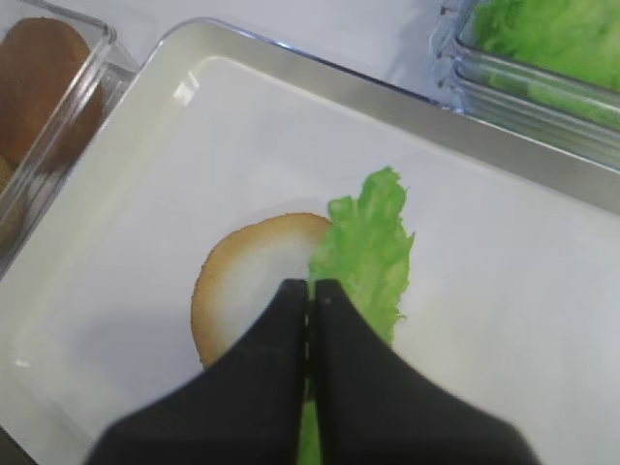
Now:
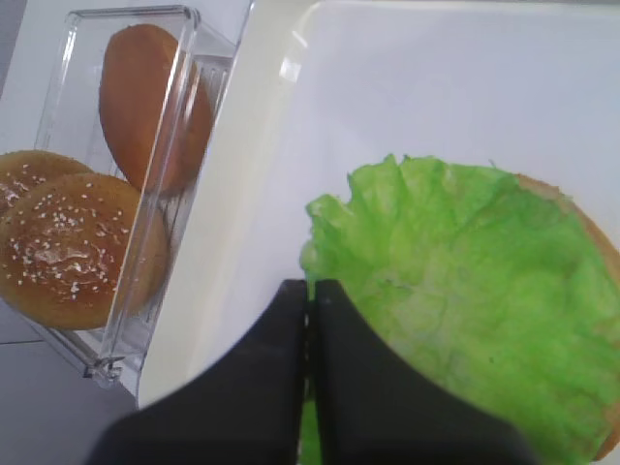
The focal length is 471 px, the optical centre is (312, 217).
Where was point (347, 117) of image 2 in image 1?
[219, 150]
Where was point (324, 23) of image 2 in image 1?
[217, 73]
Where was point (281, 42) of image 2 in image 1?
[179, 75]
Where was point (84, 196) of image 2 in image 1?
out of view
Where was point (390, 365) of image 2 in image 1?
on the gripper
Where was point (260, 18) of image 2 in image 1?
[166, 53]
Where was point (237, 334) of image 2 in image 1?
[78, 306]
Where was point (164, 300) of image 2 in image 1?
[13, 263]
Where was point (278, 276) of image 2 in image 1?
[130, 262]
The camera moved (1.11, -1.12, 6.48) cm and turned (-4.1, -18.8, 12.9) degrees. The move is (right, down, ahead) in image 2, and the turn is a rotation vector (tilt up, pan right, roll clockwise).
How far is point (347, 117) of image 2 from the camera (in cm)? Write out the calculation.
Same point in image 1: (219, 150)
Lens distortion: small
Without the rotation = (219, 150) rotated by (4.1, 18.8, -12.9) degrees = (357, 122)
Shift in x = 357 - 347 = 10 px
Pixels from centre = 357 - 312 = 45 px
Depth = (focal length * move right - pixels from centre * move ahead) / shift = (471 * 1.11 - 45 * 6.48) / 10 = (522.81 - 291.6) / 10 = 231.21 / 10 = 23.1 cm
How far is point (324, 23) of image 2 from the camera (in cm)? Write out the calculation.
Same point in image 1: (217, 73)
Lens distortion: small
Without the rotation = (217, 73) rotated by (4.1, 18.8, -12.9) degrees = (338, 47)
Shift in y = 47 - 23 = 24 px
Pixels from centre = 47 - 217 = -170 px
Depth = (focal length * move down - pixels from centre * move ahead) / shift = (471 * (-1.12) - (-170) * 6.48) / 24 = (-527.52 - (-1101.6)) / 24 = 574.08 / 24 = 23.9 cm
